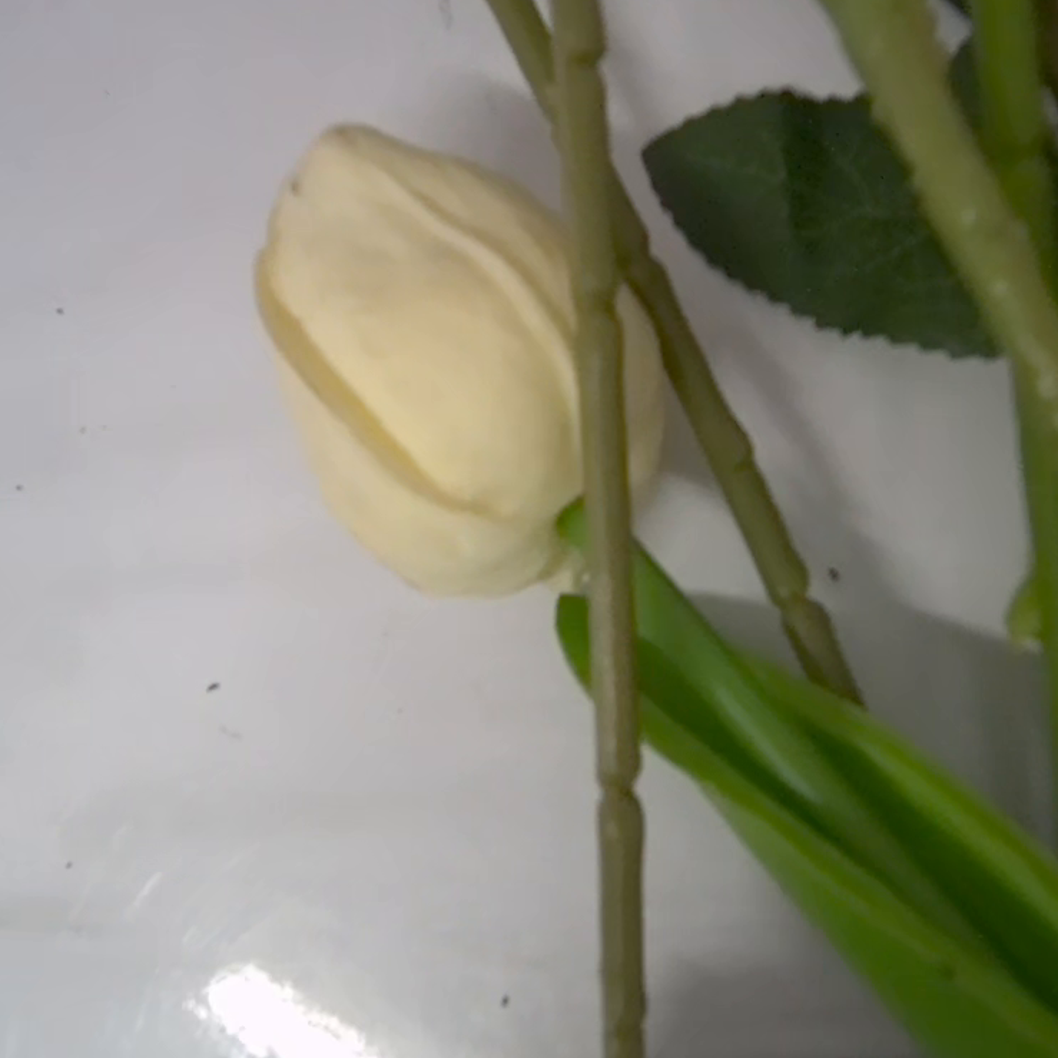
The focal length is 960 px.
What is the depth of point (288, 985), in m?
0.113
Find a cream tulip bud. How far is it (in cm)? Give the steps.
Pixel: (415, 264)
Opposite edges: (279, 369), (573, 349)
Apparent size = √((573 - 279)² + (369 - 349)²) = 295 px
Real size ≈ 2.6 cm
Distance from the camera = focal length × real size / apparent size = 960 × 2.6 / 295 = 8.5 cm
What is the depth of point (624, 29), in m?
0.106
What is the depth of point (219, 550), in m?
0.117
